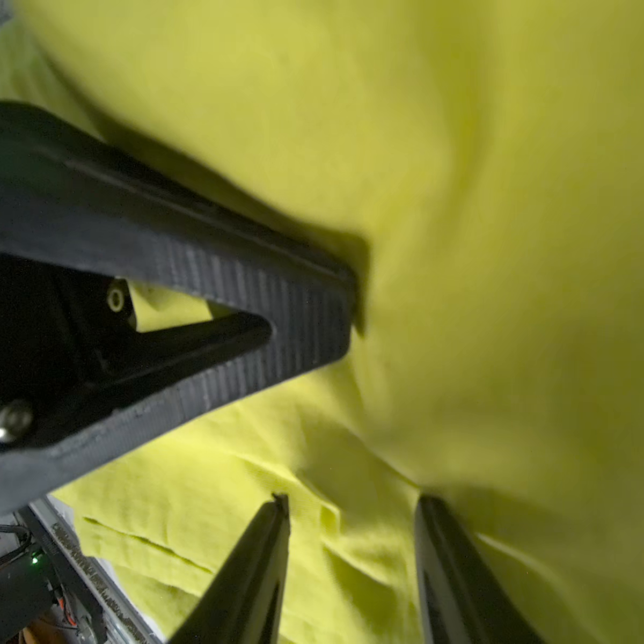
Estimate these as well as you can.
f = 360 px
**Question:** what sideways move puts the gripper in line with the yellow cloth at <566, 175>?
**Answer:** Right 1.3in

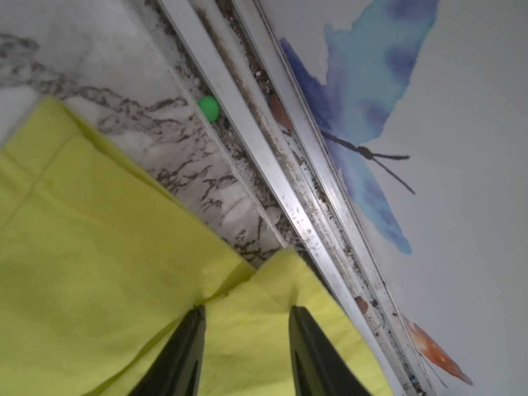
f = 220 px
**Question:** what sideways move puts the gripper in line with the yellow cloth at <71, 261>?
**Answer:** Left 2.4in

